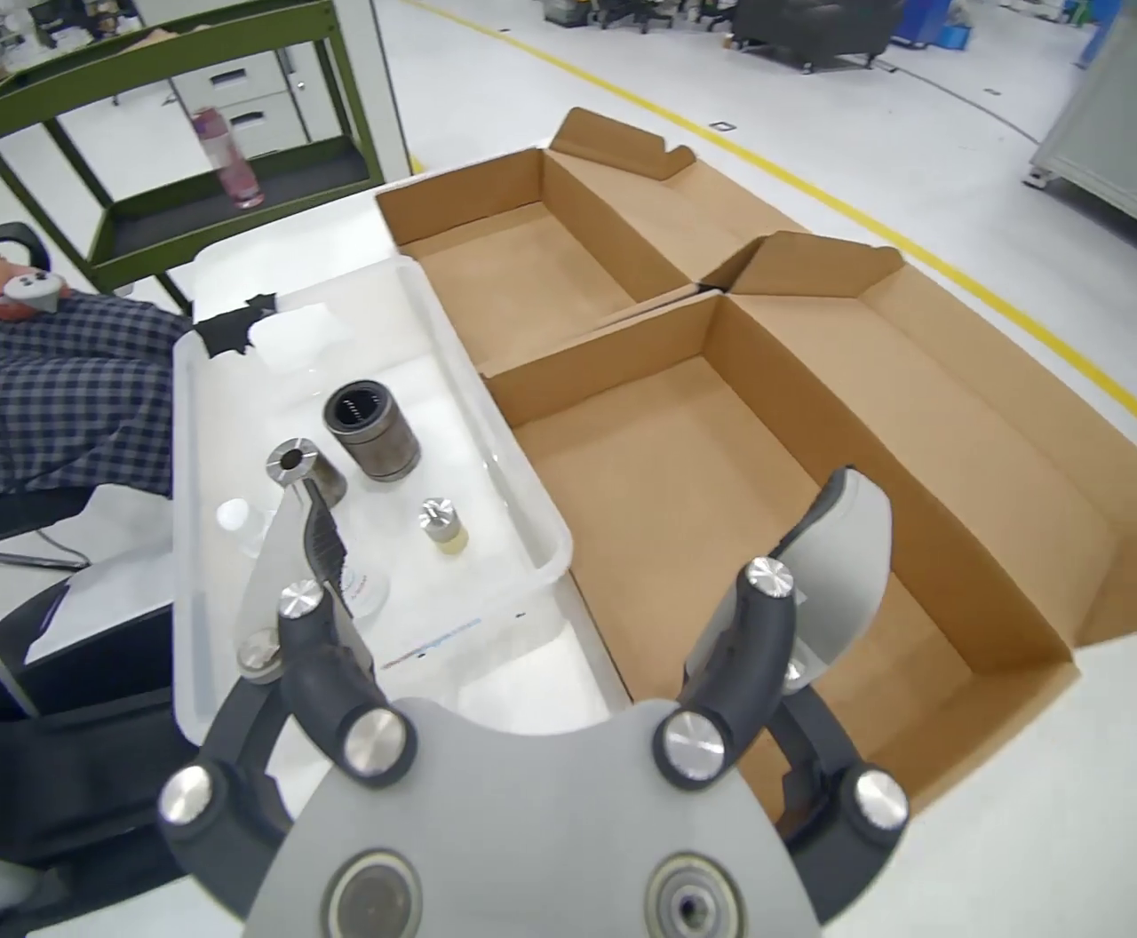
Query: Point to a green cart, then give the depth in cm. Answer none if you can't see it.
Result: x=178, y=69, 65.3cm
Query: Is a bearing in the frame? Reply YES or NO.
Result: YES.
